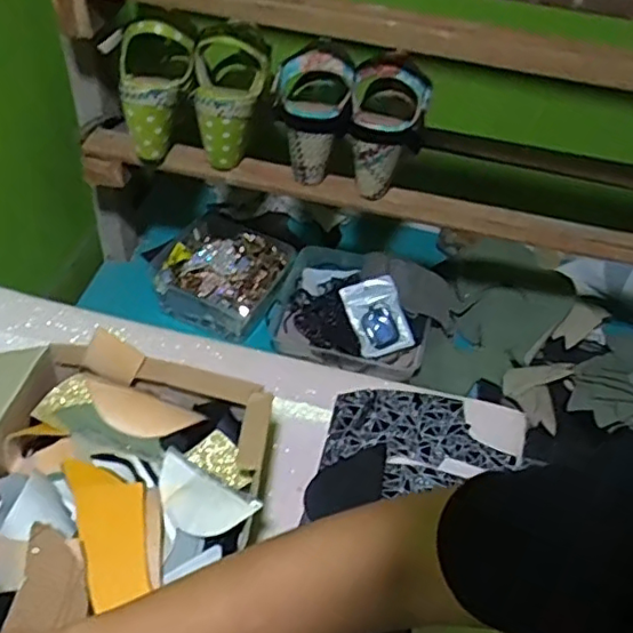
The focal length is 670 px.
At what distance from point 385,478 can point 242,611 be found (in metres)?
0.292

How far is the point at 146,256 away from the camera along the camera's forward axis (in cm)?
99.3

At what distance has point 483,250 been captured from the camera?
1001 millimetres

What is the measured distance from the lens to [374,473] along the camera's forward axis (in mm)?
637

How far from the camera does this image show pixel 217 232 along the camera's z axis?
96.0 centimetres

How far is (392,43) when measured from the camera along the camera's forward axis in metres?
0.615

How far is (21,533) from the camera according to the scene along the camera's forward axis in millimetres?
459

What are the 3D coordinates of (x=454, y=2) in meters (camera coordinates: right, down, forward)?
(0.134, -0.305, 0.650)

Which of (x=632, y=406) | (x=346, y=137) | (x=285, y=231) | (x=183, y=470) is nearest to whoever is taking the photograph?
(x=183, y=470)

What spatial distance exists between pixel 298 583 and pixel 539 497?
0.135 meters

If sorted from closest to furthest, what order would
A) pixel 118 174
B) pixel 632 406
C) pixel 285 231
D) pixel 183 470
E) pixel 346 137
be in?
pixel 183 470 < pixel 346 137 < pixel 118 174 < pixel 632 406 < pixel 285 231

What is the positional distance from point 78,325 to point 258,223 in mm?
456

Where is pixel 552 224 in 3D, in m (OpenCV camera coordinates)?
(0.257, -0.100, 0.726)

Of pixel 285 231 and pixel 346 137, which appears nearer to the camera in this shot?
pixel 346 137

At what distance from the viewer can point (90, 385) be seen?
1.860ft

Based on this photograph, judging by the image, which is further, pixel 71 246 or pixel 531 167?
pixel 71 246

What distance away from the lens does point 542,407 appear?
33.39 inches

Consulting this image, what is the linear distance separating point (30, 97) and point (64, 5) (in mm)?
168

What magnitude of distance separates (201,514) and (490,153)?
1.887ft

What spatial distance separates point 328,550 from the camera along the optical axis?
14.21 inches

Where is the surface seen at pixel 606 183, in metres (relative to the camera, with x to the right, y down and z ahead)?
(0.364, -0.167, 0.839)

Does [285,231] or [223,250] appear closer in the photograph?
[223,250]

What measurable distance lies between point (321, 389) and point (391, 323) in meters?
0.177
